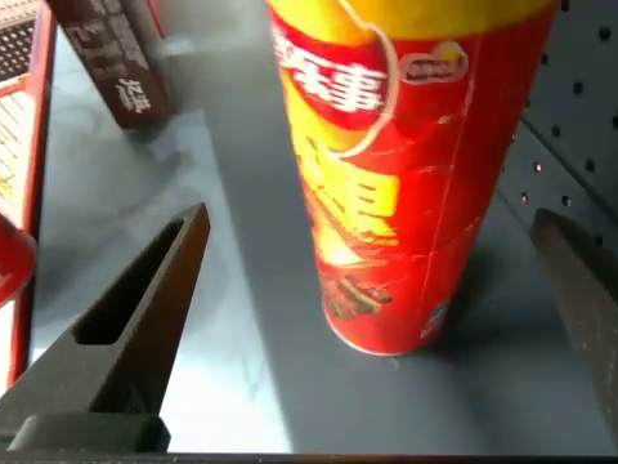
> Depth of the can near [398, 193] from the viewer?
Roughly 10.9 cm.
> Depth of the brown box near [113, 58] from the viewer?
Roughly 30.5 cm.
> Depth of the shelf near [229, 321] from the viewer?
Roughly 24.7 cm.
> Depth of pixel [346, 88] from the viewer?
Roughly 8.8 cm.
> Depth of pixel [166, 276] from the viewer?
Roughly 9.7 cm.
